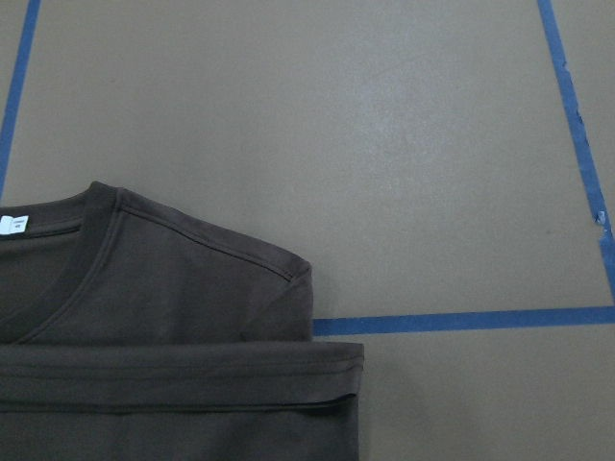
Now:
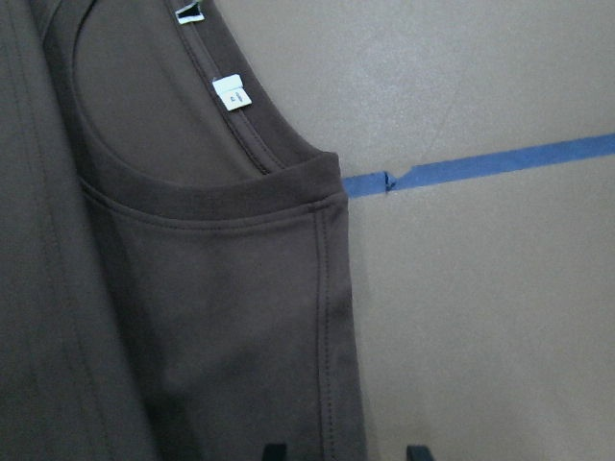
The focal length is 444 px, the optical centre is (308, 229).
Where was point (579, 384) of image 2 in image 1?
out of view
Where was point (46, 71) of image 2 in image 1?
out of view
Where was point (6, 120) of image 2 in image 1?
out of view
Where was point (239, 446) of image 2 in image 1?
out of view
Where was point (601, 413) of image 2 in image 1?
out of view
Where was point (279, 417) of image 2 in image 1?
out of view
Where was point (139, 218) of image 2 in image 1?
out of view
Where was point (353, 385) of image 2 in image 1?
out of view
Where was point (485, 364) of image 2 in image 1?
out of view
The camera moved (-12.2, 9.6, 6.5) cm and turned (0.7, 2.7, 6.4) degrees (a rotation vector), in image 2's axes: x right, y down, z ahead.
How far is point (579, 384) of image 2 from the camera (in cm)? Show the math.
Same point in image 1: out of view, so can't triangulate
Estimated depth ≈ 16.6 cm
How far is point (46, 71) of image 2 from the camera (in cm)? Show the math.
Same point in image 1: out of view, so can't triangulate
Estimated depth ≈ 22.4 cm
